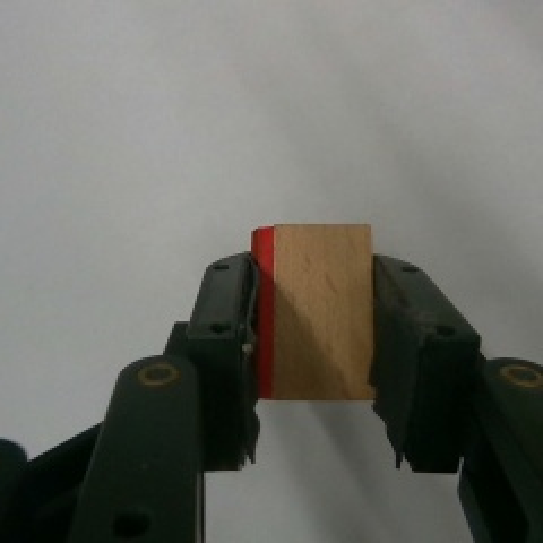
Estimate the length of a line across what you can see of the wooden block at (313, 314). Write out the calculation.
Real size ~ 3.3 cm
Opposite edges: (313, 225), (313, 399)
Size in pixels = 399 - 225 = 174 px
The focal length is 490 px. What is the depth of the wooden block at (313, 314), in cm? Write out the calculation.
Depth = focal length * real size / size in pixels = 490 * 3.3 / 174 = 9.3 cm
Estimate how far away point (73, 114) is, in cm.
17.0
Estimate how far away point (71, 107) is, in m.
0.170
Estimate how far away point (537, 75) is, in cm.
15.4
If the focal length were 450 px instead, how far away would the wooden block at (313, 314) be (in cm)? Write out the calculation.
Depth = focal length * real size / size in pixels = 450 * 3.3 / 174 = 8.5 cm
